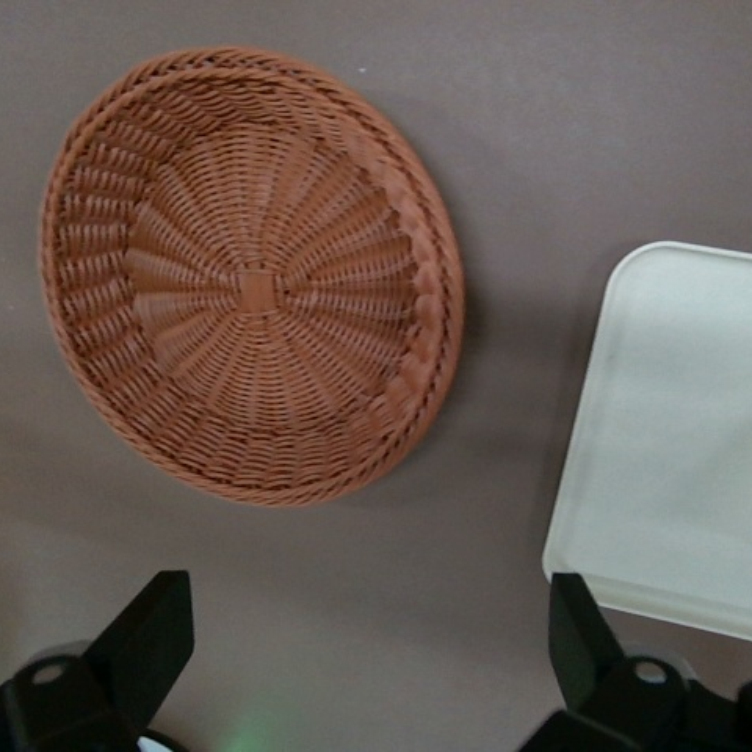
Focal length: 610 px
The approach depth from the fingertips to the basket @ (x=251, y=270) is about 27 centimetres.
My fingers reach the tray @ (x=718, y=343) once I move 20 centimetres right, 4 centimetres up and 23 centimetres forward.
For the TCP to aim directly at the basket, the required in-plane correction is 10 centimetres left and 9 centimetres up.
